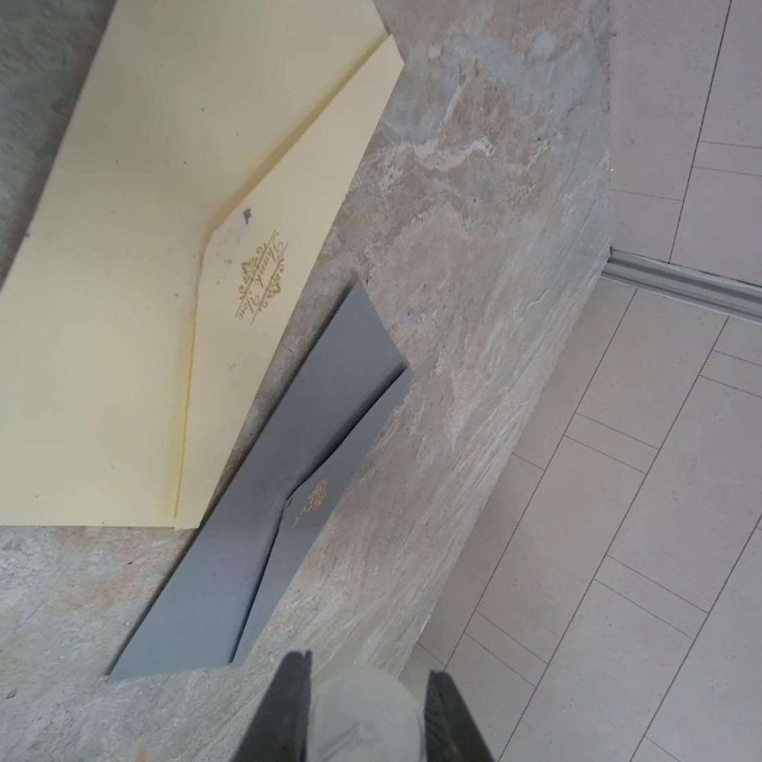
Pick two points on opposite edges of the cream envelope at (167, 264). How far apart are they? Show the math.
Real size ≈ 10.3 cm
Opposite edges: (36, 209), (289, 316)
Size in pixels = sqrt((289 - 36)^2 + (316 - 209)^2) = 275 px
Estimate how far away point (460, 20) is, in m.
0.23
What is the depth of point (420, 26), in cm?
21.1
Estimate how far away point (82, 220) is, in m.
0.14
